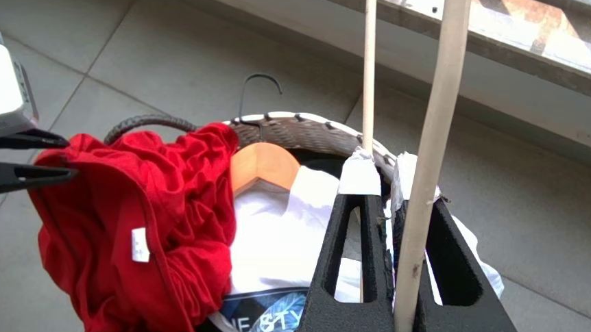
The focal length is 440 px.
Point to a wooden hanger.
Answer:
(263, 165)

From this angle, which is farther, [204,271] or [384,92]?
[384,92]

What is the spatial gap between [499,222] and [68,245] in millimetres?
620

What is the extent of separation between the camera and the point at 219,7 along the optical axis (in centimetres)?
92.8

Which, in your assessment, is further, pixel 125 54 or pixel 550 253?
pixel 125 54

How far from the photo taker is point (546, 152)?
0.723 metres

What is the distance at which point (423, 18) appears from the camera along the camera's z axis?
56.7 centimetres

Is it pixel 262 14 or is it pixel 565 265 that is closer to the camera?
pixel 565 265

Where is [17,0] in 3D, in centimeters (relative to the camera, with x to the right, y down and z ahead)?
(-65.7, -39.4, 116.0)

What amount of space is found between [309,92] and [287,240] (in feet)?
1.538

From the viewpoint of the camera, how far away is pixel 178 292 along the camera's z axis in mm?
411

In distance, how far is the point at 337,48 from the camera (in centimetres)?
80.7

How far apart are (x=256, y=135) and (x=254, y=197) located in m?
0.075

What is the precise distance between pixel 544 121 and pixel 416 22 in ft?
0.833

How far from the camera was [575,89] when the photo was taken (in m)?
0.513

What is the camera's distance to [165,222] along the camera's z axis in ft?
1.364

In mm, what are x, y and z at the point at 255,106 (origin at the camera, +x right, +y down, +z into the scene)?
(-77, -119, 909)

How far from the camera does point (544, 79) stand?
1.747 ft
